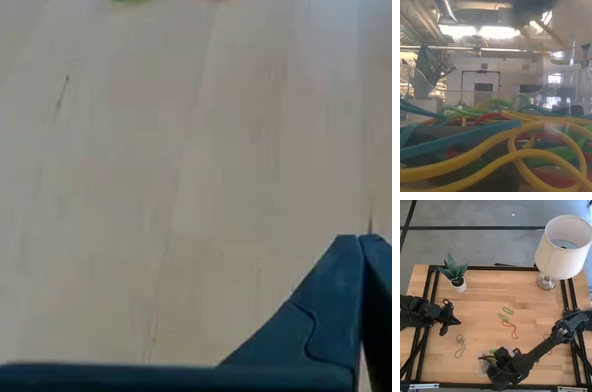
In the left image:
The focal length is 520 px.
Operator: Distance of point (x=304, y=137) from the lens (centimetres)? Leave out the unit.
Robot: 27.9
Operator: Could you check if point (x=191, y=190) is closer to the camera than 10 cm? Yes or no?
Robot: No.
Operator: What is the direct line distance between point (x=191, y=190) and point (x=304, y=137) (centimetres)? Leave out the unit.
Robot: 7.1
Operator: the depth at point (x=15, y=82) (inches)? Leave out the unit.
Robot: 10.8
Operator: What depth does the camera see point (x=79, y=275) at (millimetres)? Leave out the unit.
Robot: 231
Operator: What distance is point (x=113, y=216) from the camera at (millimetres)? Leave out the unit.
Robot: 246
